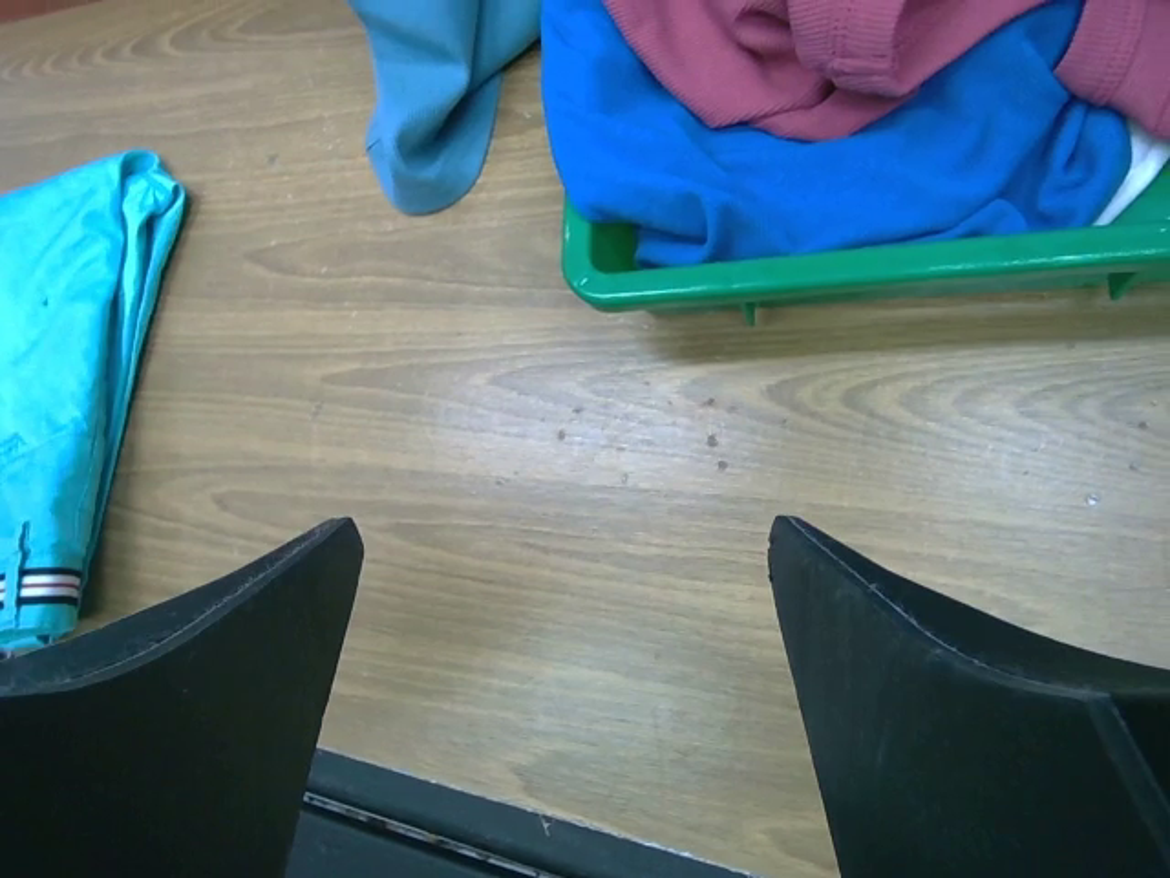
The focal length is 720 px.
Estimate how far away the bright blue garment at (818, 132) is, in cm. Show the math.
Real span ≈ 19.9 cm
Edges: (549, 132), (1125, 132)
Span in pixels = 1125 - 549 = 576 px
Depth = focal length × real span / span in pixels = 720 × 19.9 / 576 = 24.9 cm
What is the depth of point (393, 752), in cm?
33.1
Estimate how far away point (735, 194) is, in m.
0.246
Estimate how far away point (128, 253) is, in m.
0.420
